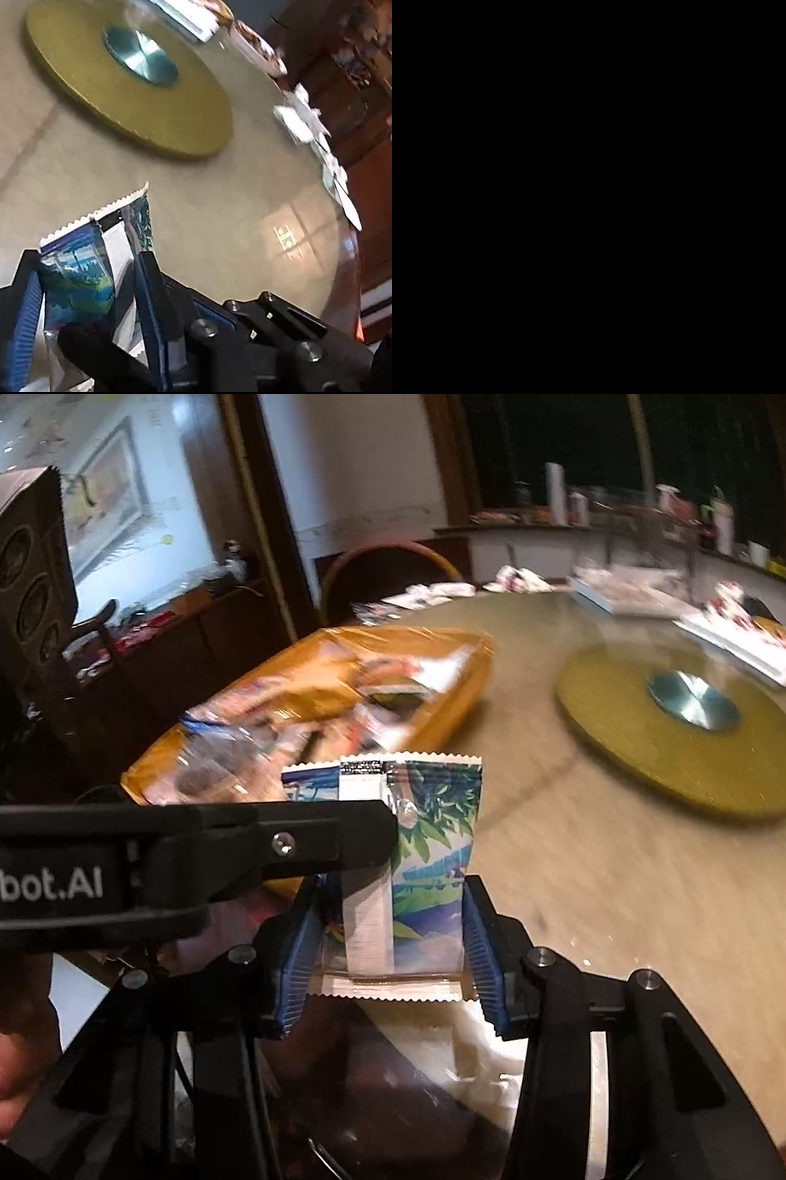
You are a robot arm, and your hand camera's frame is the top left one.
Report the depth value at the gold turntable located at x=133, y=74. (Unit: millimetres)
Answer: 410
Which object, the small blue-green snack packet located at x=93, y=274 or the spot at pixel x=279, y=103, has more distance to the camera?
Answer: spot at pixel x=279, y=103
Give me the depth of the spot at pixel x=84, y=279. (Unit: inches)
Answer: 4.1
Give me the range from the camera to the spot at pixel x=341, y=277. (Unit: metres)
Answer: 0.553
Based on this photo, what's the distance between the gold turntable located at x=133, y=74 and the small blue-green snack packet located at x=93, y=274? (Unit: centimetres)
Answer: 35.3
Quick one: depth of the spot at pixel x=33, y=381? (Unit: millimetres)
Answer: 181
